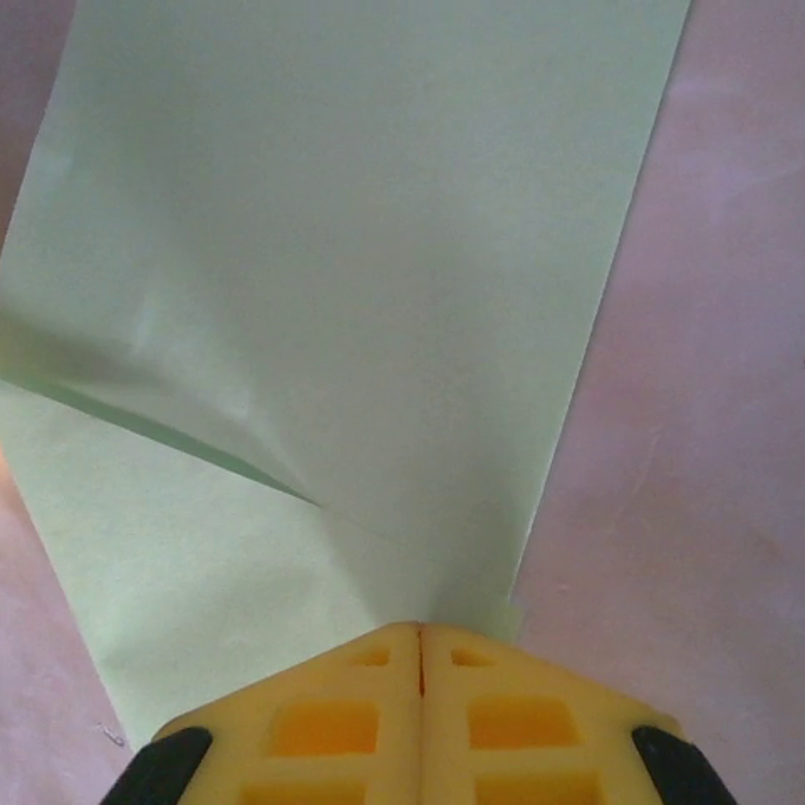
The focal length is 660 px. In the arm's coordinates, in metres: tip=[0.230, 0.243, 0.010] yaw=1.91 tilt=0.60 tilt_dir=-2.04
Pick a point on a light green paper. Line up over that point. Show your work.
Light green paper: pixel (316, 233)
Where the gripper would land: (425, 653)
Gap right in the picture ~ -0.017 m
Gap up in the picture ~ 0.062 m
Picture right, in the arm's axes = (cos(yaw), sin(yaw)) = (cos(1.91), sin(1.91)) = (-0.333, 0.943)
Picture up, in the arm's axes = (-sin(yaw), cos(yaw)) = (-0.943, -0.333)
Move = gap right * picture right + gap up * picture up = -0.017 * (-0.333, 0.943) + 0.062 * (-0.943, -0.333) = (-0.053, -0.037) m
New position = tip + move = (0.230, 0.243) + (-0.053, -0.037) = (0.177, 0.206) m
Distance to move = sqrt((-0.053)**2 + (-0.037)**2) = 0.065 m
Lined up before moving (within 0.02 m)? 0.065 >= 0.02, so no
